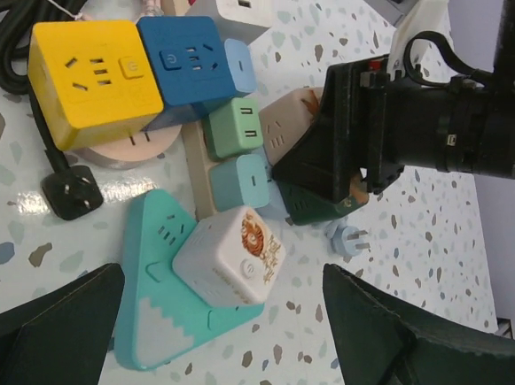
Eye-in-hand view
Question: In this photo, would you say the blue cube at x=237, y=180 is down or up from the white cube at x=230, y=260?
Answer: up

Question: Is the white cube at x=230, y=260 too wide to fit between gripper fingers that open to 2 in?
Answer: yep

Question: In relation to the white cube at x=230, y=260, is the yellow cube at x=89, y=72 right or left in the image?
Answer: left

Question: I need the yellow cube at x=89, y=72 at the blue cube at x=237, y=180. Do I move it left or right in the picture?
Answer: right

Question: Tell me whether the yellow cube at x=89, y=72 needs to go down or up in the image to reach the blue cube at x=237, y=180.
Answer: down

